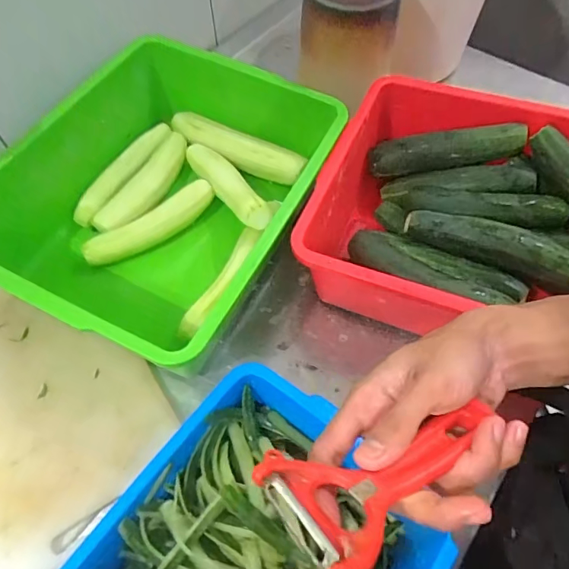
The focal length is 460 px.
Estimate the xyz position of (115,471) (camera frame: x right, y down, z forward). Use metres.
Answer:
(-0.173, 0.191, 0.466)

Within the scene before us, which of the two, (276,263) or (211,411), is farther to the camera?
(276,263)

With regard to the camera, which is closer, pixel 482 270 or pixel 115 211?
pixel 482 270

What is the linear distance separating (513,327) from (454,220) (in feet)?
0.849

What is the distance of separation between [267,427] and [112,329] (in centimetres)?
17.5

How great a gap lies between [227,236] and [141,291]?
0.421ft

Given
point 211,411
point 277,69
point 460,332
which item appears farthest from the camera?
point 277,69

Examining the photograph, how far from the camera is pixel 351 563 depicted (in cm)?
18.5

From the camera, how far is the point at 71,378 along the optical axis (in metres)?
0.507

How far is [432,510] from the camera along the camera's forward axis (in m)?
0.226

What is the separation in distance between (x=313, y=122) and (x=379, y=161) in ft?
0.329

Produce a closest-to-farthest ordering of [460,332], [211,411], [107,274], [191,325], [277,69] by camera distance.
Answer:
[460,332] → [211,411] → [191,325] → [107,274] → [277,69]

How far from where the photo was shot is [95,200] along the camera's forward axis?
582mm

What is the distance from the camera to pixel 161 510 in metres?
0.404

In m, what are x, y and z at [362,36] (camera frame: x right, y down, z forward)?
(0.098, -0.311, 0.572)

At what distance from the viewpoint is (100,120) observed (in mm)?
579

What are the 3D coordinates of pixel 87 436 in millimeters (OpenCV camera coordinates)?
(-207, 160, 480)

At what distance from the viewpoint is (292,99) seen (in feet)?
1.915

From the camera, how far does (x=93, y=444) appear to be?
1.563ft

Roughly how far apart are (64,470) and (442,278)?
0.434 m

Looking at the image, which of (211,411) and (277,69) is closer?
(211,411)

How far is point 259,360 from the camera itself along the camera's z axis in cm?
53.9

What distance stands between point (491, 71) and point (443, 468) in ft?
2.786
